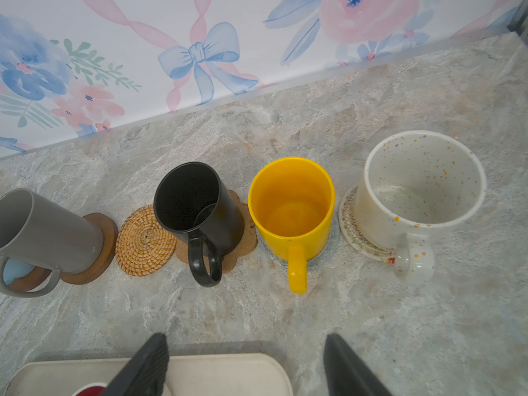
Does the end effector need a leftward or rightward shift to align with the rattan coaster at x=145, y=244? left
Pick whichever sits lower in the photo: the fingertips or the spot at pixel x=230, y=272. the fingertips
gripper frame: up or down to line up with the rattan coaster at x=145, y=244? down
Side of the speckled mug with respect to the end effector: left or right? right
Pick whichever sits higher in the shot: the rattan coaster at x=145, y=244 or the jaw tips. the rattan coaster at x=145, y=244
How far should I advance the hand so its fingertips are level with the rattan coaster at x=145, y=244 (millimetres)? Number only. 249
